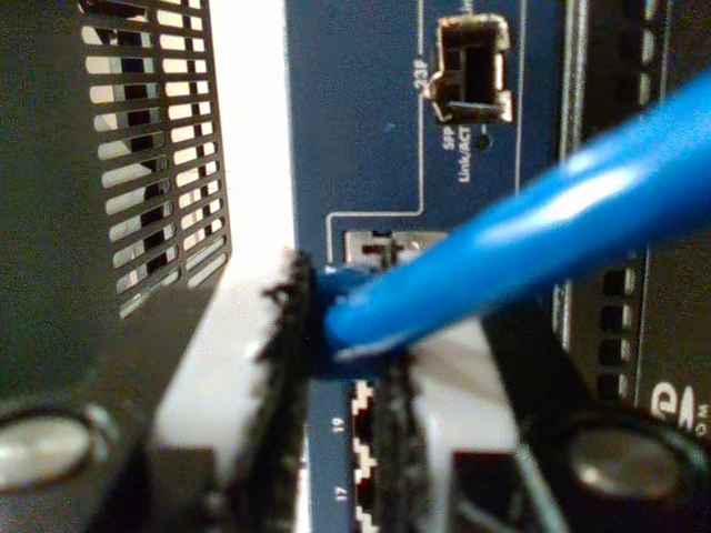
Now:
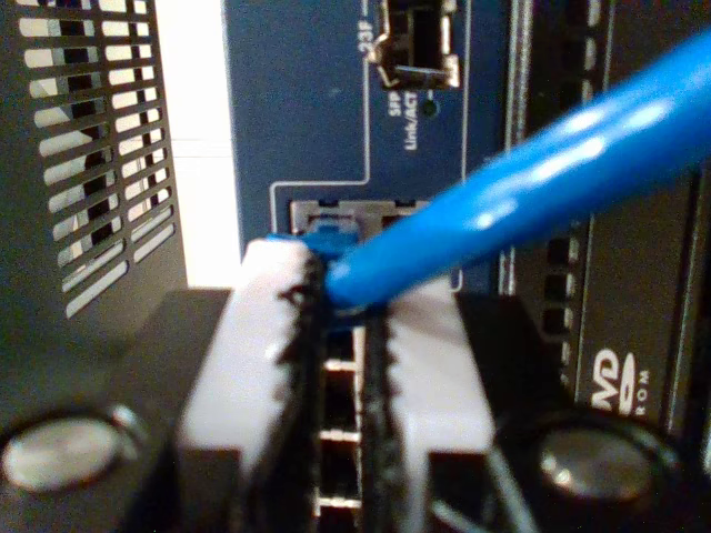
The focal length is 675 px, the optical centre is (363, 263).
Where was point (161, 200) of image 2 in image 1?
[215, 230]
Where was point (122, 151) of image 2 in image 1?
[180, 183]
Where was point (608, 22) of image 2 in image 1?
[662, 58]
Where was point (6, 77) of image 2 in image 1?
[72, 112]
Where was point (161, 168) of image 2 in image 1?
[215, 199]
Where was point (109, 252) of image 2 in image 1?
[164, 280]
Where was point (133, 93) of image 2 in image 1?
[191, 128]
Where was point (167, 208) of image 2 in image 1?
[220, 237]
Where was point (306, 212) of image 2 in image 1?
[360, 242]
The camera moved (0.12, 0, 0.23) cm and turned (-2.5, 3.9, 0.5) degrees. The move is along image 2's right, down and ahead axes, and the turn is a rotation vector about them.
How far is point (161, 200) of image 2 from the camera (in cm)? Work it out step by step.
Same point in image 1: (215, 230)
Lens distortion: small
With the camera's turn undone = (215, 230) rotated by (2.5, -3.9, -0.5) degrees = (165, 201)
Parallax in x = 165 - 161 = 4 px, too small to triangulate
Depth by eye ≈ 48.2 cm
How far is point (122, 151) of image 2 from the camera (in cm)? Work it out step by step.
Same point in image 1: (180, 183)
Lens distortion: small
With the camera's turn undone = (180, 183) rotated by (2.5, -3.9, -0.5) degrees = (128, 153)
Parallax in x = 128 - 122 = 6 px, too small to triangulate
Depth by eye ≈ 41.6 cm
